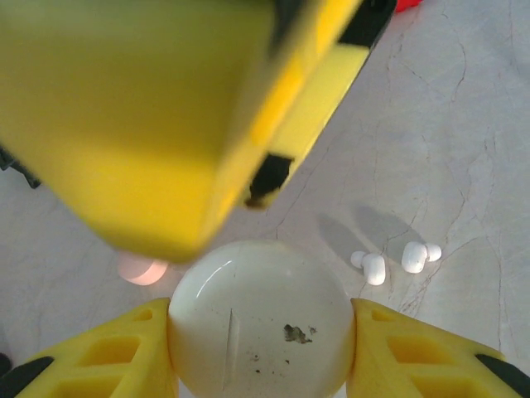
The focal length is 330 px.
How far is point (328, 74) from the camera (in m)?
0.102
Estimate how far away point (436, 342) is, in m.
0.064
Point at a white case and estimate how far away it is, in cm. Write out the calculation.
Location: (257, 310)
Edge pixels: (168, 319), (353, 319)
Apparent size = 353 - 168 = 185 px
Actual size ≈ 4.4 cm
Depth = focal length · actual size / apparent size = 330 · 4.4 / 185 = 7.8 cm
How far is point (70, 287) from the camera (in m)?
0.304
